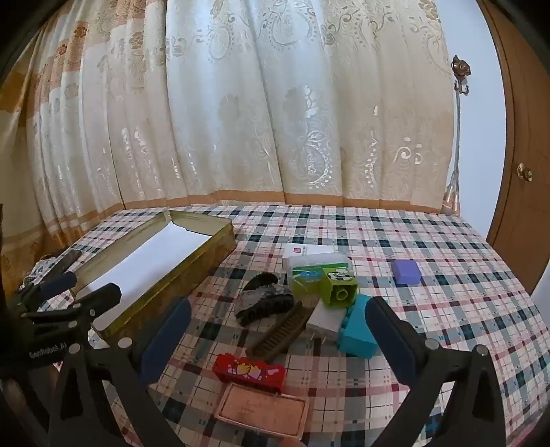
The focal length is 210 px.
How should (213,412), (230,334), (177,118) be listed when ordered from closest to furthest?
(213,412) → (230,334) → (177,118)

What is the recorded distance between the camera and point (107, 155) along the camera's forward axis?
0.52 metres

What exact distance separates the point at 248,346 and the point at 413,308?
216 millimetres

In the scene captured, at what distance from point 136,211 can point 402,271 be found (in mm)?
764

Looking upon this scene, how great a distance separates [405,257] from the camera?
32.5cm

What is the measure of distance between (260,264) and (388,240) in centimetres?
25.1

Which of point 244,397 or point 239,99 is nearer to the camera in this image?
point 244,397

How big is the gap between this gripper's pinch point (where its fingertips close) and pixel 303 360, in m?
0.11

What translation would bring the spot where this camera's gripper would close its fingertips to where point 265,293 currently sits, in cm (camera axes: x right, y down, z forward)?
(-1.5, 2.9, 11.1)

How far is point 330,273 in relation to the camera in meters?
0.23

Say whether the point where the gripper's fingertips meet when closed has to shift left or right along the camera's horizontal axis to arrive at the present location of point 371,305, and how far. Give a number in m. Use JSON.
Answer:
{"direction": "right", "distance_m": 0.046}

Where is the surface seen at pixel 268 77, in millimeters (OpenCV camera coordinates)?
(-21, -369, 387)

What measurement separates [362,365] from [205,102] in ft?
2.04

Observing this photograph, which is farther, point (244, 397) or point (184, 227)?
point (184, 227)

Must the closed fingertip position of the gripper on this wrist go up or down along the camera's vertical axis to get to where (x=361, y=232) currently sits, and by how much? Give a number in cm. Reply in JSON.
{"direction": "up", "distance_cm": 4.4}

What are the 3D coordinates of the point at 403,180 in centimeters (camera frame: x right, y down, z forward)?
(31.4, -14.0, 44.6)

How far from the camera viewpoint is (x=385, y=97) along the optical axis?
1.143 feet

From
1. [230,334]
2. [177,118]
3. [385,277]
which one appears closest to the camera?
[230,334]

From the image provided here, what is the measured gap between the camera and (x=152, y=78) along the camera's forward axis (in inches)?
14.86

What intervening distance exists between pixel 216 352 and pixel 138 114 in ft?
2.15

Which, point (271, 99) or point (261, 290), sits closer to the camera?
point (261, 290)

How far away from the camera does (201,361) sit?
0.617 feet

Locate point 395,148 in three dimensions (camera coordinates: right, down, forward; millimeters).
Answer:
(277, -206, 408)

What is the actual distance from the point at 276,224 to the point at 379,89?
39.4 centimetres

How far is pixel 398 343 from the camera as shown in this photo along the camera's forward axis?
0.216 feet

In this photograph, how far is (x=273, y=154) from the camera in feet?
1.58

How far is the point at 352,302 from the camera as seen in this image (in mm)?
217
